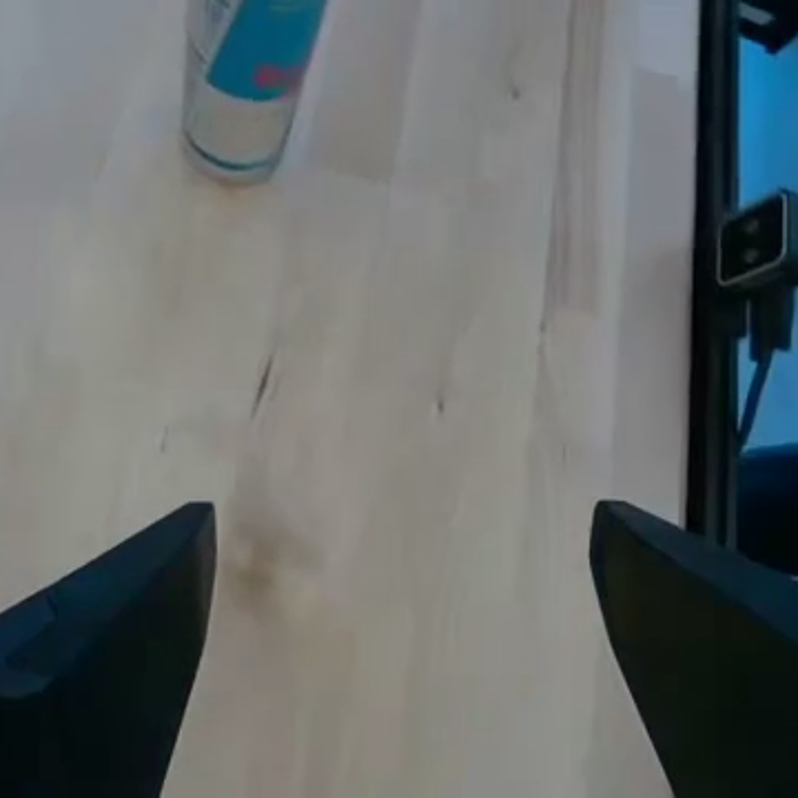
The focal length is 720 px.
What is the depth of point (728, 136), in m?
0.446
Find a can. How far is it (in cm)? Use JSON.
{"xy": [251, 36], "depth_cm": 27.2}
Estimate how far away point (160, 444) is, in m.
0.318
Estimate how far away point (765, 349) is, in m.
0.382
